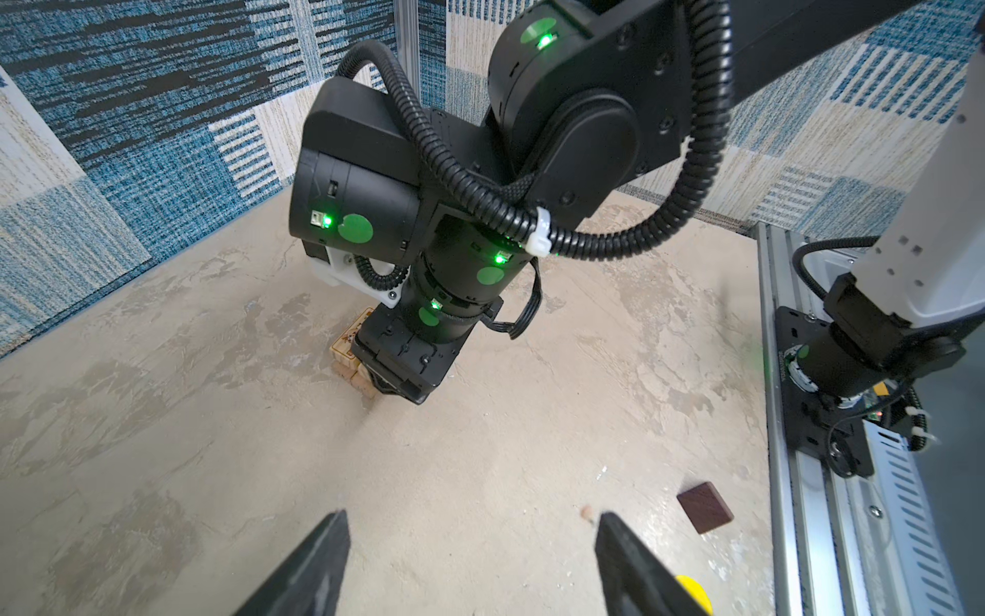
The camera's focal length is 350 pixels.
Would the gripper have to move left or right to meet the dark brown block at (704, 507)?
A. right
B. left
A. right
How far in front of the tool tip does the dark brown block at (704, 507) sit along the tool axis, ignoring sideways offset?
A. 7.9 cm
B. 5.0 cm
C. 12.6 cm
C. 12.6 cm
